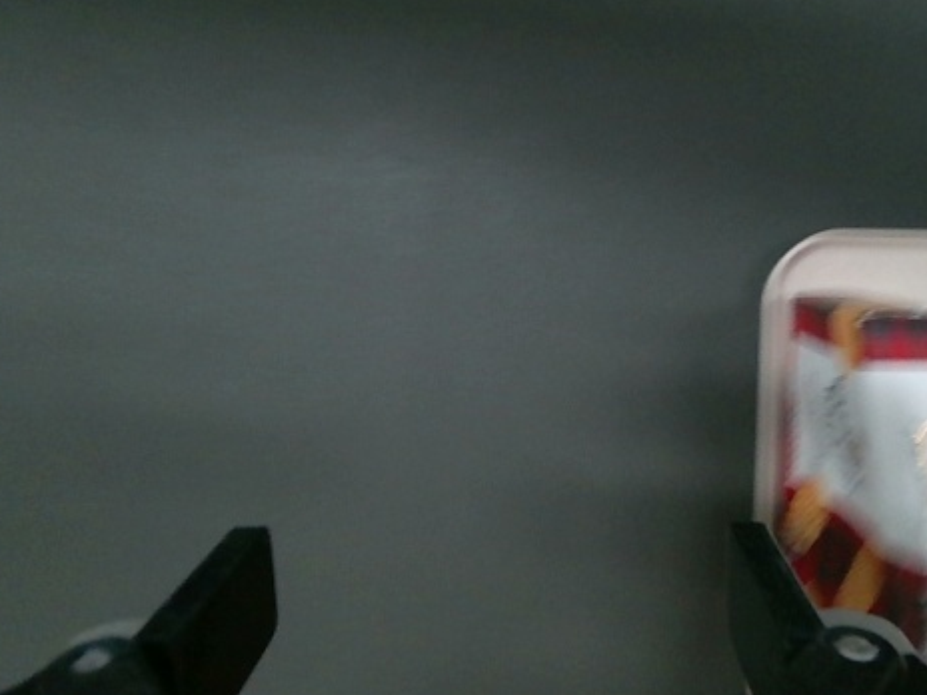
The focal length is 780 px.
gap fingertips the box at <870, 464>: 20 centimetres.
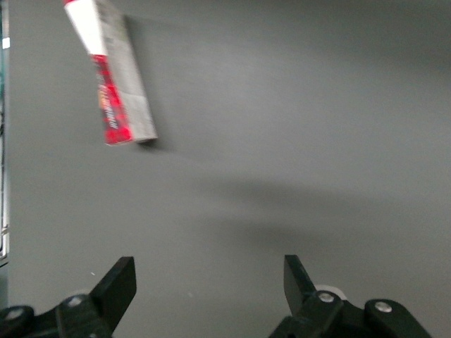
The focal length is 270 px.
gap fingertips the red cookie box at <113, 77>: 32 centimetres.
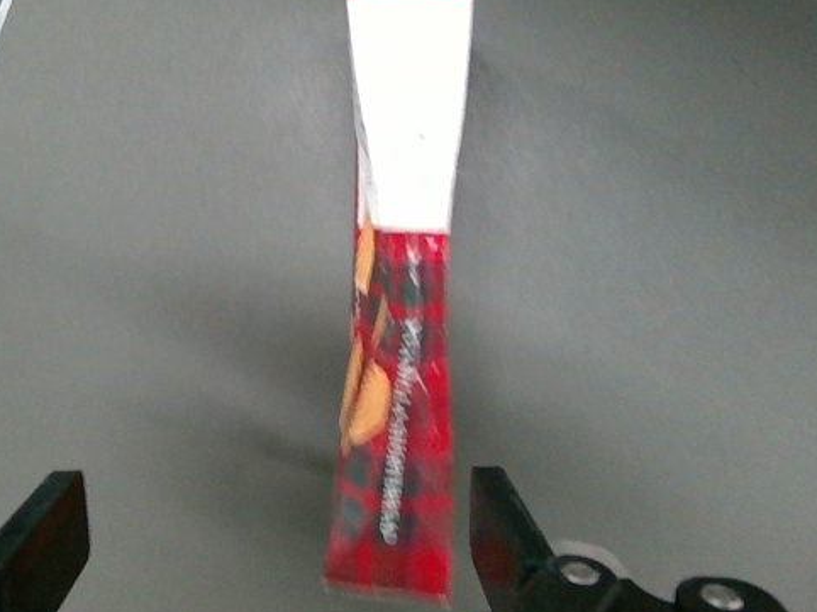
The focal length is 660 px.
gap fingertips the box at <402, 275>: 7 centimetres.
